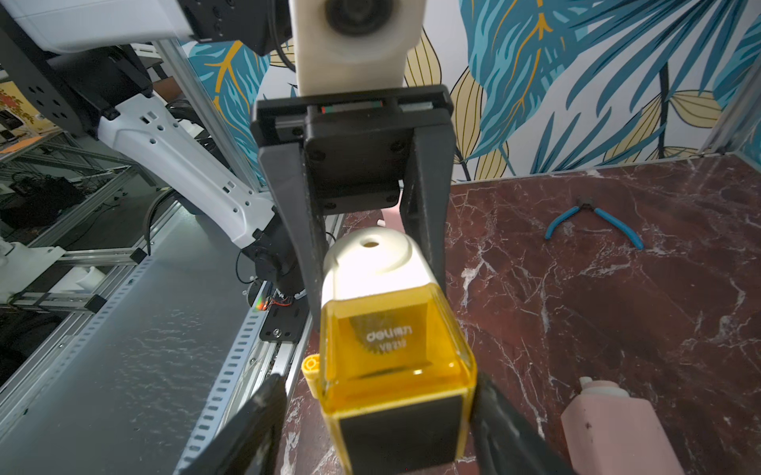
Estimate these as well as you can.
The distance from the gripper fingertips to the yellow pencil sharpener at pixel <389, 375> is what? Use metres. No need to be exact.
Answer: Approx. 0.02 m
